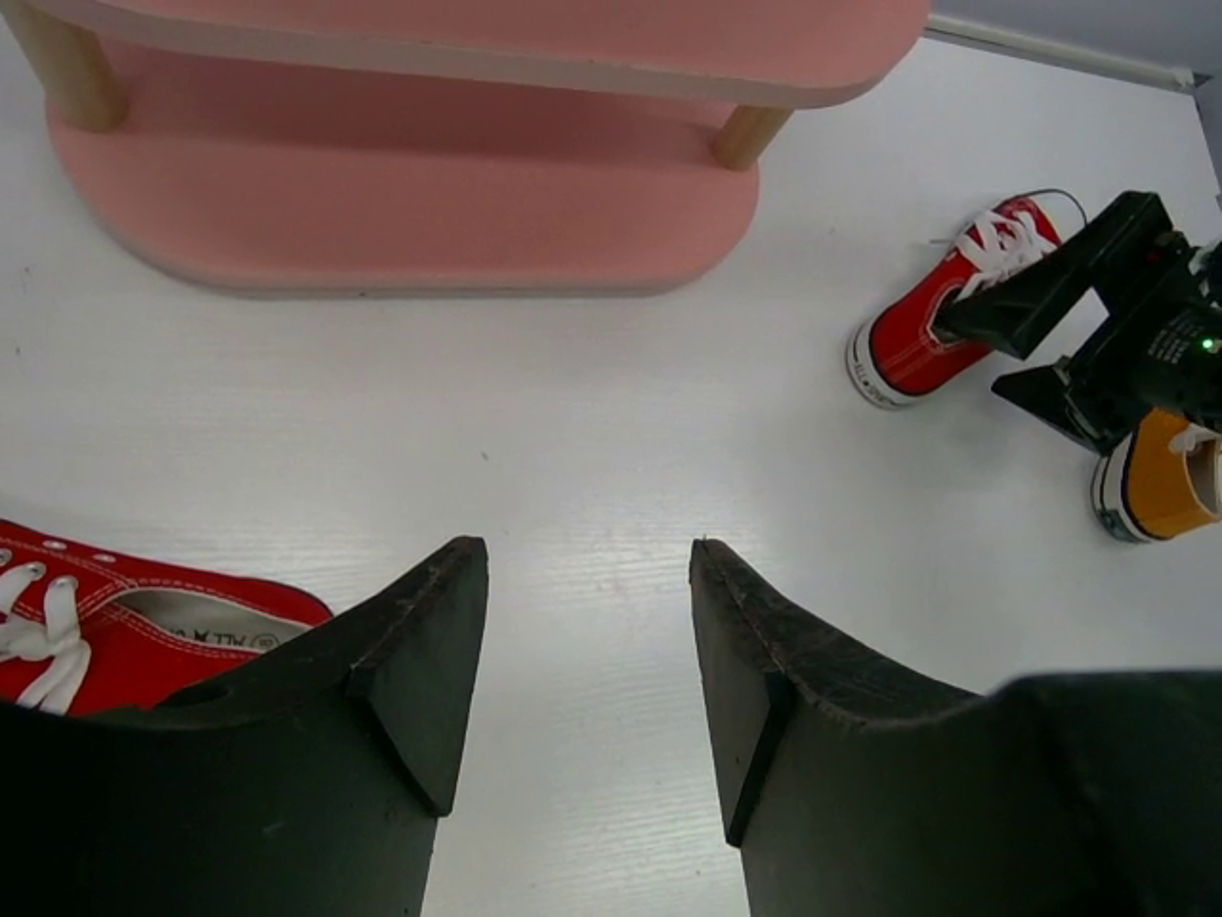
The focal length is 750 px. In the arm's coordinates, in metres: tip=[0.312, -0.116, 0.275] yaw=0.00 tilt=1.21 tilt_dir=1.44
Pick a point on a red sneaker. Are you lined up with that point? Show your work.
Red sneaker: pixel (902, 362)
Where the gripper would land, going straight down: (448, 642)
Gap right in the image ≈ 0.267 m
Gap up in the image ≈ 0.174 m
Image right, in the arm's axes = (cos(yaw), sin(yaw)) = (cos(0.00), sin(0.00)) = (1.000, 0.000)
Image up, in the arm's axes = (-sin(yaw), cos(yaw)) = (0.000, 1.000)
Move = gap right × image right + gap up × image up = 0.267 × (1.000, 0.000) + 0.174 × (0.000, 1.000) = (0.267, 0.174) m
New position = tip + move = (0.312, -0.116) + (0.267, 0.174) = (0.579, 0.058) m
Length of the move = √(0.267² + 0.174²) = 0.319 m
Lined up (within 0.02 m)? 0.319 ≥ 0.02, so no
